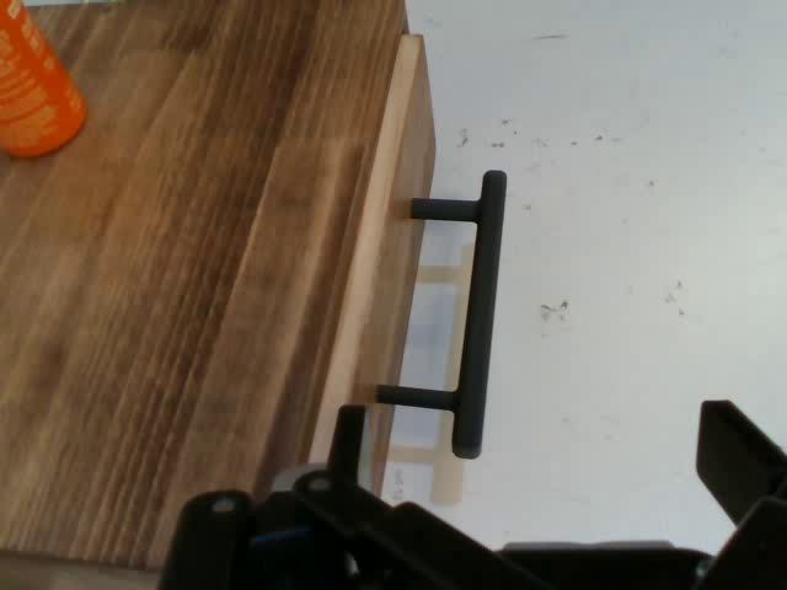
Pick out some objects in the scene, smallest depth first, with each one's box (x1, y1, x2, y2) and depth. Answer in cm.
1. wooden drawer cabinet: [0, 0, 434, 588], 35.3 cm
2. orange bottle: [0, 0, 86, 157], 38.9 cm

